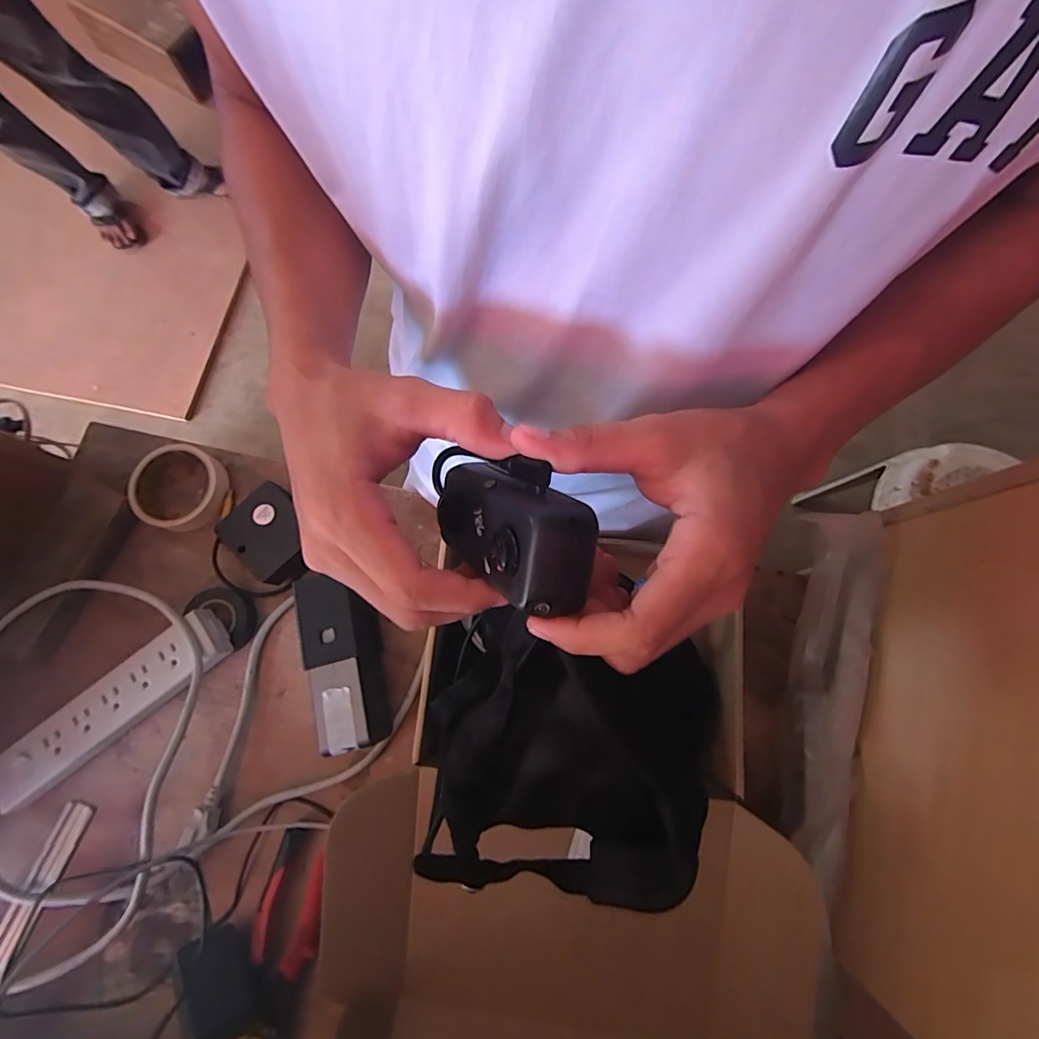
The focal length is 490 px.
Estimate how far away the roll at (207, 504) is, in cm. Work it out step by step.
Edge pixels: (126, 487), (231, 487)
Physical size ≈ 11.0 cm
Apparent size = 231 − 126 = 105 px
Distance from the camera = focal length × physical size ÷ apparent size = 490 × 11.0 ÷ 105 = 51.3 cm
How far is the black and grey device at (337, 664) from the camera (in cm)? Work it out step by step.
Edge pixels: (323, 575), (348, 752)
Physical size ≈ 16.8 cm
Apparent size = √((348 − 323)² + (752 − 575)²) = 179 px
Distance from the camera = focal length × physical size ÷ apparent size = 490 × 16.8 ÷ 179 = 46.0 cm
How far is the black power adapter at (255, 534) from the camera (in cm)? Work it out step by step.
Edge pixels: (238, 503), (306, 571)
Physical size ≈ 9.7 cm
Apparent size = √((306 − 238)² + (571 − 503)²) = 96 px
Distance from the camera = focal length × physical size ÷ apparent size = 490 × 9.7 ÷ 96 = 49.5 cm
